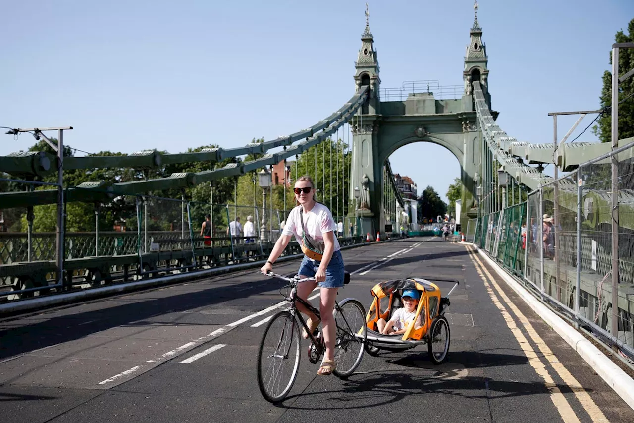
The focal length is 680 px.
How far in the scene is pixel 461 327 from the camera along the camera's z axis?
9117 millimetres

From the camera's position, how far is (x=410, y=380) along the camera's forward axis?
595cm

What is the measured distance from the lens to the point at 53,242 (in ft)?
42.3

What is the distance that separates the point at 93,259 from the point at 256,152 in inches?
668

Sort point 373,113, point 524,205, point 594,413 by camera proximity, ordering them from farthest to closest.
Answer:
1. point 373,113
2. point 524,205
3. point 594,413

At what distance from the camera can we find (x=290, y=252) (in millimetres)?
29672

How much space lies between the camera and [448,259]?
2708 centimetres

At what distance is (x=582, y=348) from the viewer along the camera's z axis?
7027 millimetres

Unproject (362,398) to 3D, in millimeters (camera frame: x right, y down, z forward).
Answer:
(357, 1458, 5309)

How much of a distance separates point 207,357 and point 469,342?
3.07 metres

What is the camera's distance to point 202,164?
2542 inches

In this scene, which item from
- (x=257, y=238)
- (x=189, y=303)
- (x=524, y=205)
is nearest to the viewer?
(x=189, y=303)

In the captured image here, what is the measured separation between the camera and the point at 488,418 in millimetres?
4801

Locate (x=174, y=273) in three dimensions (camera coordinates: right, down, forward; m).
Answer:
(-3.85, 1.67, 18.42)

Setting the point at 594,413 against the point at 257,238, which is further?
the point at 257,238

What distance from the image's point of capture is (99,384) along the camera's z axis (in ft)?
18.6

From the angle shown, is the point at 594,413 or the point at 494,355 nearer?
the point at 594,413

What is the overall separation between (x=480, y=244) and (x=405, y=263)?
14.8 metres

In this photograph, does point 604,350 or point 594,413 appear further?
point 604,350

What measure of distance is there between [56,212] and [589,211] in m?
9.76

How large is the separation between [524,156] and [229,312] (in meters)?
18.8

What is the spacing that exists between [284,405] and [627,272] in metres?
3.22

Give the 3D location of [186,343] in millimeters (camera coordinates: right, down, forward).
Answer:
(-1439, 1464, 7547)
